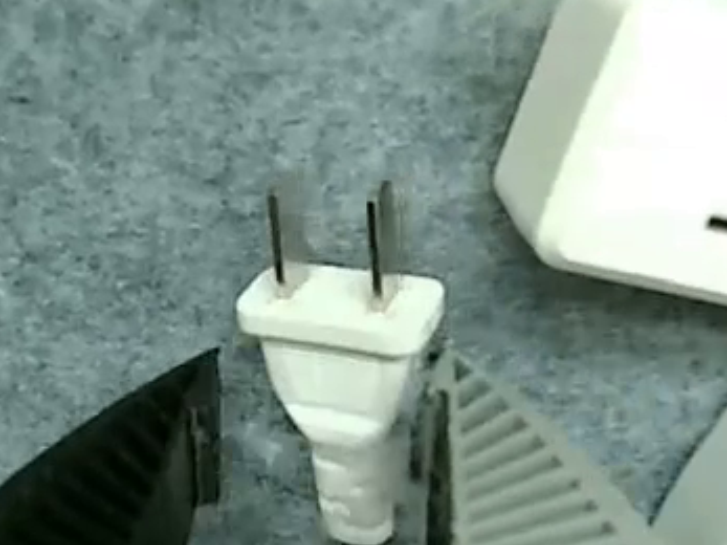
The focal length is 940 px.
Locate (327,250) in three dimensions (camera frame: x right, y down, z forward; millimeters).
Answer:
(-5, -3, 133)

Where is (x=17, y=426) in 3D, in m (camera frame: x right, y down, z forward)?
(-0.054, 0.024, 0.144)

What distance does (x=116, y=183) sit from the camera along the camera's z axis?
129mm

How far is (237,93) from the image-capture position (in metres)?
0.124

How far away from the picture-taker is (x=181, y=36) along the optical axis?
0.121 m

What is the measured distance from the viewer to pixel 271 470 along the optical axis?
14.8 cm

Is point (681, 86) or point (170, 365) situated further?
point (170, 365)

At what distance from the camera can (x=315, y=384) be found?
0.417ft

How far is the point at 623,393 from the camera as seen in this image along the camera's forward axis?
0.142 metres

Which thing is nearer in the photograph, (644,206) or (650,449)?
(644,206)

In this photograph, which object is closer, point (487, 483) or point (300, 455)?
point (487, 483)

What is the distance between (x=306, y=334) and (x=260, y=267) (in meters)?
0.015

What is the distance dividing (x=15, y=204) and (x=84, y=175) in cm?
1.1

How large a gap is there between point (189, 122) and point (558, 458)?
0.063 meters

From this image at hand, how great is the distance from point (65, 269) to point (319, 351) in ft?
0.131

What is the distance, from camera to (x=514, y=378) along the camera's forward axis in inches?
5.55

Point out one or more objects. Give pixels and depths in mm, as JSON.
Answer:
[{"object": "small white two-prong plug", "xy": [342, 353], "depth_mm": 125}]

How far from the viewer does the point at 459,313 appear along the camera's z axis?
137 mm
